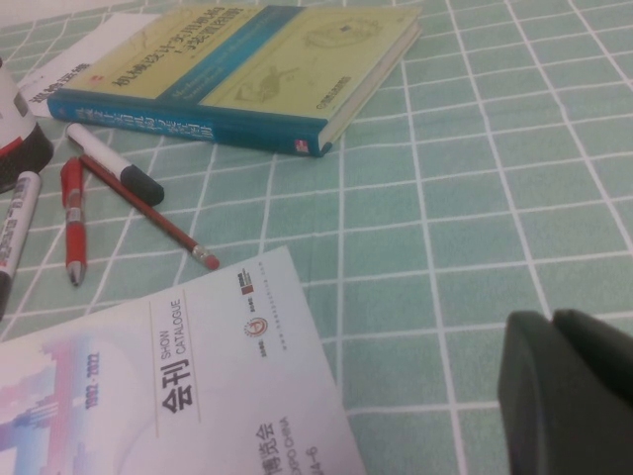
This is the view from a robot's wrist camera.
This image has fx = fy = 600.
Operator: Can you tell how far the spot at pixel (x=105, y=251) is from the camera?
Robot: 36.3 cm
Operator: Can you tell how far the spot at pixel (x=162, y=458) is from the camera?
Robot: 23.0 cm
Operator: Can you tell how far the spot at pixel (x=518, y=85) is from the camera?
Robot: 41.1 cm
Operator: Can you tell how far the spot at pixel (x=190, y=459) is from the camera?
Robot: 22.8 cm
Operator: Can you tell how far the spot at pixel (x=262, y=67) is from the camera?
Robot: 46.0 cm
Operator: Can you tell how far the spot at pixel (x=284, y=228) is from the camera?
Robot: 34.7 cm
